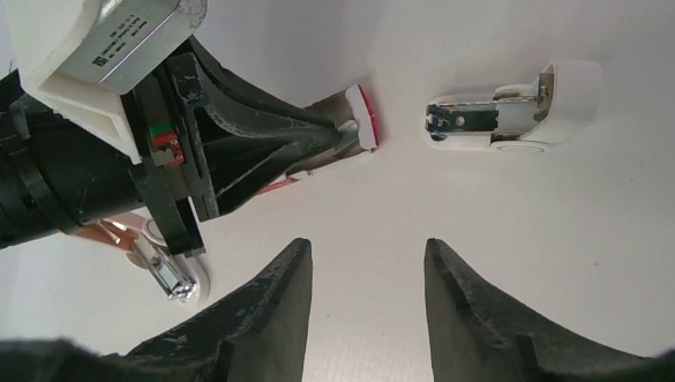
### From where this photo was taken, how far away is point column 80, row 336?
40.9 cm

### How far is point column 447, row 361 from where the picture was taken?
10.0 cm

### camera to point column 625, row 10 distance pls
20.9 cm

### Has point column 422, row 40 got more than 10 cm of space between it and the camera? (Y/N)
Y

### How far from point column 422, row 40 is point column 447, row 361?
20.0 cm

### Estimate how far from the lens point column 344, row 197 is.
28.2 cm

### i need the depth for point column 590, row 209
21.2 cm

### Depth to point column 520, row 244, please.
22.8 cm

